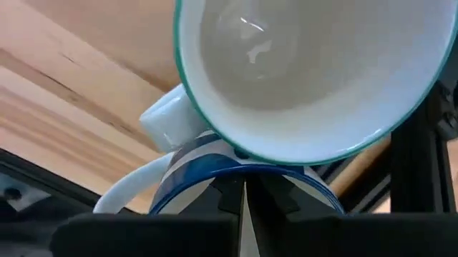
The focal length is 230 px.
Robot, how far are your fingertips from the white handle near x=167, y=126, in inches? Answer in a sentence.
The distance separating the white handle near x=167, y=126 from the fingertips is 1.7 in.
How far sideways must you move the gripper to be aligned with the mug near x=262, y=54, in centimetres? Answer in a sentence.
The lateral offset of the mug near x=262, y=54 from the gripper fingertips is 1.3 cm right.
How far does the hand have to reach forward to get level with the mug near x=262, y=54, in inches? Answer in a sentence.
The gripper's remaining advance to be level with the mug near x=262, y=54 is 2.7 in.
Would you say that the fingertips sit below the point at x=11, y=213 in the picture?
No.
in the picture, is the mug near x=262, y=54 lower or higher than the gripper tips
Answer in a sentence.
In the picture, the mug near x=262, y=54 appears higher than the gripper tips.
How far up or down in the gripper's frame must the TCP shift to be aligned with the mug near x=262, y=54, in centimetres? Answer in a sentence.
The up/down offset of the mug near x=262, y=54 from the tool axis, in the gripper's frame, is 4.8 cm up.
